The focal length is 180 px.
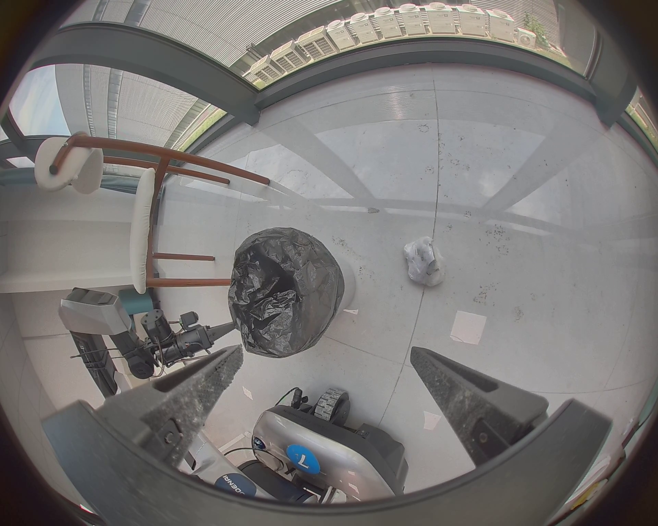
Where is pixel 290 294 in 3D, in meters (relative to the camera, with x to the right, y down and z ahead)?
(-0.082, 0.067, 0.380)

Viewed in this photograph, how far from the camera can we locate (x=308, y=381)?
58.9cm

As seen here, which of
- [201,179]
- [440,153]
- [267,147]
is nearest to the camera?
[440,153]

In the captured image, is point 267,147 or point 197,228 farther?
point 197,228

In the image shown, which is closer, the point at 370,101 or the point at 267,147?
the point at 370,101

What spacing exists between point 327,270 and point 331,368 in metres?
0.418

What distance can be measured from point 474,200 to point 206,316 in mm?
1442

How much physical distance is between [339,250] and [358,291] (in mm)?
130

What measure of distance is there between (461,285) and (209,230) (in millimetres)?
1209

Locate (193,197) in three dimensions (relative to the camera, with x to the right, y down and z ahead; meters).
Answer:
(-1.030, -0.507, 1.112)

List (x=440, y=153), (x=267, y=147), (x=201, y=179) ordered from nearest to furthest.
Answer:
1. (x=440, y=153)
2. (x=267, y=147)
3. (x=201, y=179)

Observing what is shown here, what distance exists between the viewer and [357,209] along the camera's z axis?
1.568 feet

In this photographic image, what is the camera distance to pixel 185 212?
1209mm

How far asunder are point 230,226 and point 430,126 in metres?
0.901

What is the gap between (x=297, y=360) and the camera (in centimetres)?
61.1

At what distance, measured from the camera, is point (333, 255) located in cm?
52.1

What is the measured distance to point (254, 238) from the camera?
12.36 inches

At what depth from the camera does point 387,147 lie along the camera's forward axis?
0.425 metres

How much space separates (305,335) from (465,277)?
37.2 cm

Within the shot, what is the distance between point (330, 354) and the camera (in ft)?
1.759

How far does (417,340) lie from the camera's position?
0.405m

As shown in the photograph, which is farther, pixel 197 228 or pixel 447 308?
pixel 197 228

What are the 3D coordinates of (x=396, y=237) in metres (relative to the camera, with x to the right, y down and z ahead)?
(0.173, -0.067, 0.428)
